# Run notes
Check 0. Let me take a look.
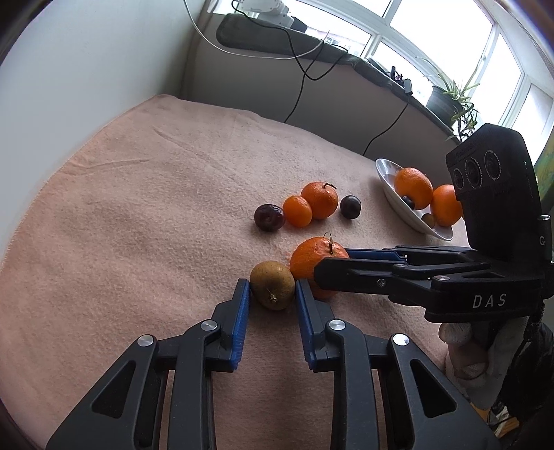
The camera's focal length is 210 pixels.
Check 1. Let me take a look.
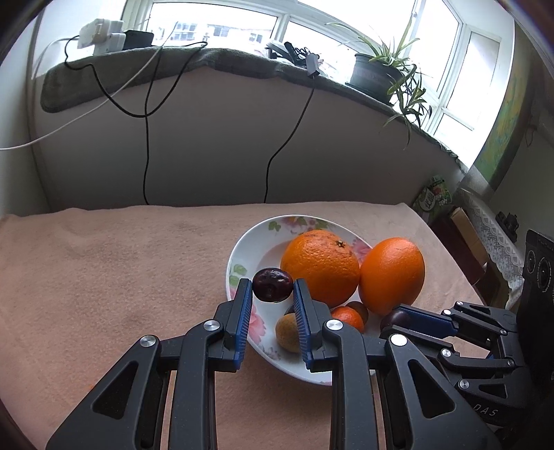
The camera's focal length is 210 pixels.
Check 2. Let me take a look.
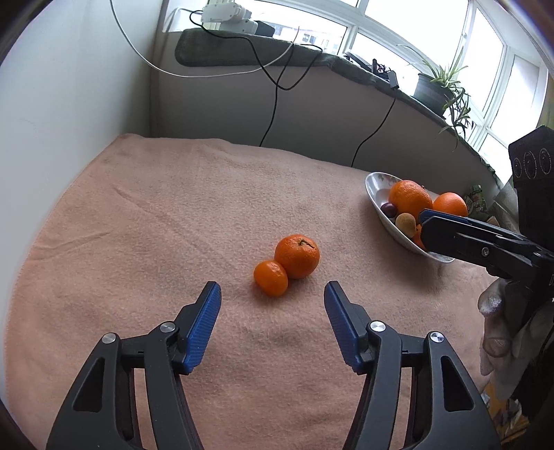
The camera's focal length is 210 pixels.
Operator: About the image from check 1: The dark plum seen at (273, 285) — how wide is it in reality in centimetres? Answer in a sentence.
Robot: Measured across, the dark plum seen at (273, 285) comes to 2.4 cm.
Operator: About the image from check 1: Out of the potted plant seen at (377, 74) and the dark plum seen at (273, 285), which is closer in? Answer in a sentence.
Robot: Depth-wise, of the potted plant seen at (377, 74) and the dark plum seen at (273, 285), the nearer is the dark plum.
